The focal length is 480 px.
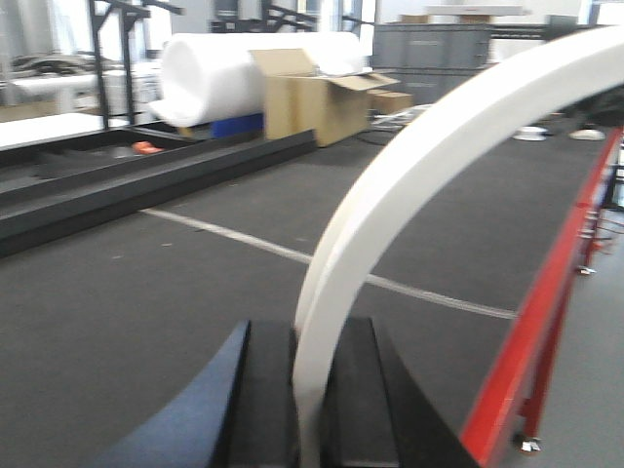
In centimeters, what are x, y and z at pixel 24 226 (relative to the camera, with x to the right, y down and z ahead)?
(-55.0, 2.3, 96.2)

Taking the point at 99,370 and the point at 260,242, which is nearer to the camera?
the point at 99,370

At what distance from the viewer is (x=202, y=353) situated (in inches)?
26.35

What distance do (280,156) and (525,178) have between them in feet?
2.486

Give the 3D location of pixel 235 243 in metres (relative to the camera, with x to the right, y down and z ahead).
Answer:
(-0.142, 0.061, 1.019)

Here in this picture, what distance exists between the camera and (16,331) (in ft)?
2.344

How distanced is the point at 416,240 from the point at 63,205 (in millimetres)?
745

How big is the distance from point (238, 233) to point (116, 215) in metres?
0.306

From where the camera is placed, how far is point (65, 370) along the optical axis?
630mm

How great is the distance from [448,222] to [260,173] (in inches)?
25.64

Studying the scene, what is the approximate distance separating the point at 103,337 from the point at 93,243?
37.1 cm

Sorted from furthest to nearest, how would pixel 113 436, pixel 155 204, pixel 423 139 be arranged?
1. pixel 155 204
2. pixel 113 436
3. pixel 423 139

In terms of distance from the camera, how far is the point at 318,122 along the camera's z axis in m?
1.767

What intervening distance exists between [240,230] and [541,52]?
1021 millimetres

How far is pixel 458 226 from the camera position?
3.506ft

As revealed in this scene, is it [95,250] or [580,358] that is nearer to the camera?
[95,250]

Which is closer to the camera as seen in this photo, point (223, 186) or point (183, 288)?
point (183, 288)

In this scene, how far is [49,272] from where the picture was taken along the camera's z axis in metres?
0.887

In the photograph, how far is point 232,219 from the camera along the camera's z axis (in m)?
1.145

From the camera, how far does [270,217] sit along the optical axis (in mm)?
1161

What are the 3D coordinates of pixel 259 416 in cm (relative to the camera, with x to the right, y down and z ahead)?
(-0.8, 3.7, 8.8)

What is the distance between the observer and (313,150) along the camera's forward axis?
70.54 inches

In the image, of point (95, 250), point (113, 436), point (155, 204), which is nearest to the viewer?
point (113, 436)
